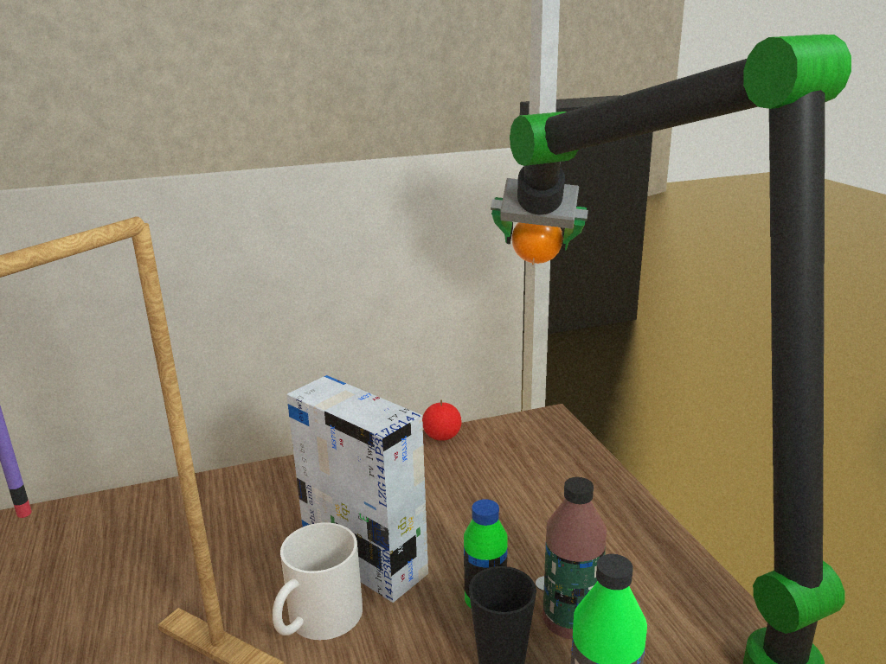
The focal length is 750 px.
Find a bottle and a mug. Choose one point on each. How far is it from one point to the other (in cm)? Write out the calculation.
Bottle: at (609, 618), depth ≈ 63.5 cm
Mug: at (323, 591), depth ≈ 80.6 cm
Gap across the image ≈ 27.2 cm
Depth gap = 80.6 - 63.5 = 17.1 cm
Distance = sqrt(gap across the image^2 + depth gap^2) = sqrt(27.2^2 + 17.1^2) = 32.1 cm
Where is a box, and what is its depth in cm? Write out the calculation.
Pixel: (363, 477)
Edge pixels: (351, 385), (376, 591)
Apparent span = sqrt((376 - 351)^2 + (591 - 385)^2) = 208 px
True span ≈ 24.8 cm
Depth = focal length * true span / apparent span = 750 * 24.8 / 208 = 89.4 cm
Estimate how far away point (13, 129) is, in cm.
282.8
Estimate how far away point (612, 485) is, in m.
1.085
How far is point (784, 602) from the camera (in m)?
0.707
